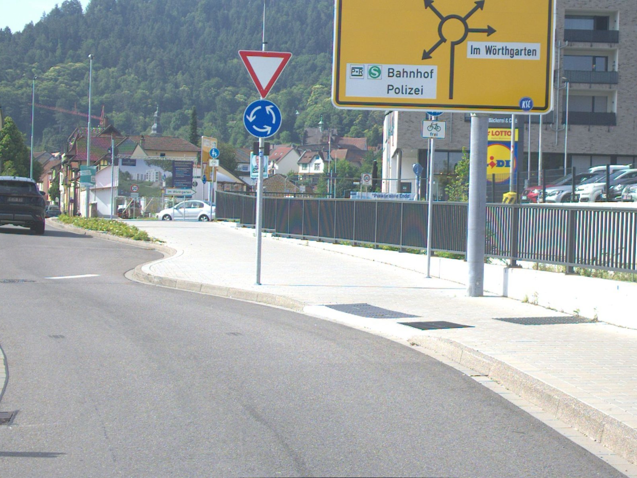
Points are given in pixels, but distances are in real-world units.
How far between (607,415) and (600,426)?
9.0 inches

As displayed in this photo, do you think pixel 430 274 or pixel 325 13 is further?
pixel 430 274

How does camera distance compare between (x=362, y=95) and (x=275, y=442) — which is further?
(x=362, y=95)

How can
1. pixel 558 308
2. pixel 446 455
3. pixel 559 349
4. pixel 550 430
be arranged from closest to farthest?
pixel 446 455
pixel 550 430
pixel 559 349
pixel 558 308

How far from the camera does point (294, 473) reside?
7500mm

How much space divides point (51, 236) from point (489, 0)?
19.4 meters

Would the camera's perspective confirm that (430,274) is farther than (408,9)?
Yes

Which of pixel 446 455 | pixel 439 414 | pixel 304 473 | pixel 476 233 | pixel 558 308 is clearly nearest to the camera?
pixel 304 473

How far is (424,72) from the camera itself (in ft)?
63.3

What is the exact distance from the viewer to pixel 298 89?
19334 millimetres

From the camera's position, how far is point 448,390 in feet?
35.1

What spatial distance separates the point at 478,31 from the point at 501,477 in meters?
12.6

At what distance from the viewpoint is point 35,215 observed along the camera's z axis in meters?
39.1

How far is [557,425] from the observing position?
9.10m

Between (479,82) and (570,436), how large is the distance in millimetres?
11088

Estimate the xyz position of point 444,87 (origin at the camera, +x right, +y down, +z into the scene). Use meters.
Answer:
(1.77, -2.13, 19.24)

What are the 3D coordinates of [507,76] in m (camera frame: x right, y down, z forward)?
(2.66, -2.27, 19.17)

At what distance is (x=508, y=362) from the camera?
11.4 metres

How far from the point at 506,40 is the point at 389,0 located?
1.75 meters

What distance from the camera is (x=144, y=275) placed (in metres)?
24.2

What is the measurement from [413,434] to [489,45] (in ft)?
37.3

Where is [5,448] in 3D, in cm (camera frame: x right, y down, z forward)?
(-189, 126, 827)

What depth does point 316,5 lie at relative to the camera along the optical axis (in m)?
19.3
